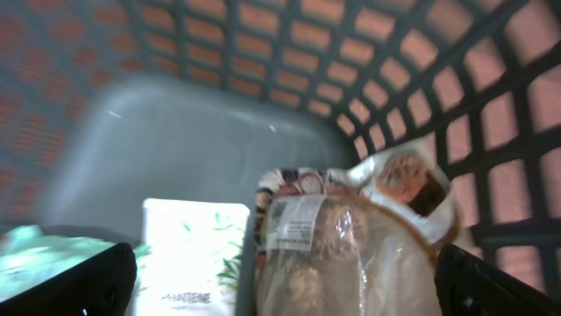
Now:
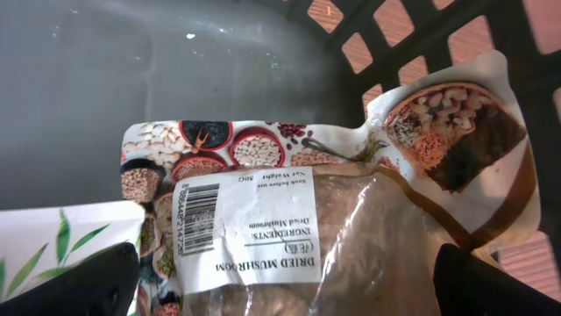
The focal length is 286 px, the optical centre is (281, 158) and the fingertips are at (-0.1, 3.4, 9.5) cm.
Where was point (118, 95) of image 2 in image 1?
[235, 154]
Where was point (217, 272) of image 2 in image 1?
[277, 241]
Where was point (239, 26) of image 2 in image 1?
[299, 126]
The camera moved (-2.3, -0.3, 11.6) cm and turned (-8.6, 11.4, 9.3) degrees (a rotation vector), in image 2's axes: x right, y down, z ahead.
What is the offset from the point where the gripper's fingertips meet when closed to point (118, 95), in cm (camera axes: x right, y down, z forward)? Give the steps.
Match in image 1: (235, 154)
Lens distortion: too large to triangulate
Depth by eye ≈ 11.7 cm
Right of the camera = (x − centre x) × depth ÷ focal length = (118 − 281) × 11.7 ÷ 286 = -6.7 cm
Down from the camera = (y − centre y) × depth ÷ focal length = (95 − 158) × 11.7 ÷ 286 = -2.6 cm
From the fingertips = (right, down, depth) − fingertips = (-6.7, -2.6, 11.7) − (-0.1, 3.4, 9.5) = (-6.6, -6.0, 2.2) cm
Between the fingers? no
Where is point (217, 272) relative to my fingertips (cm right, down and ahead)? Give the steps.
Match in image 1: (277, 241)
Lens distortion: small
Without the rotation = (277, 241) rotated by (8.6, -11.4, -9.3) degrees = (230, 201)
Parallax in y = 201 − 272 = -71 px
Pixels from centre = 201 − 158 = 43 px
Depth = (focal length × move down − pixels from centre × move ahead) ÷ parallax = (286 × (-0.3) − 43 × 11.6) ÷ (-71) = (-85.8 − 498.8) ÷ (-71) = -584.6 ÷ (-71) = 8.2 cm
Right of the camera = (x − centre x) × depth ÷ focal length = (217 − 281) × 8.2 ÷ 286 = -1.8 cm
Down from the camera = (y − centre y) × depth ÷ focal length = (272 − 158) × 8.2 ÷ 286 = 3.3 cm
From the fingertips = (right, down, depth) − fingertips = (-1.8, 3.3, 8.2) − (-0.1, 3.4, 9.5) = (-1.7, -0.1, -1.3) cm
Between the fingers? yes
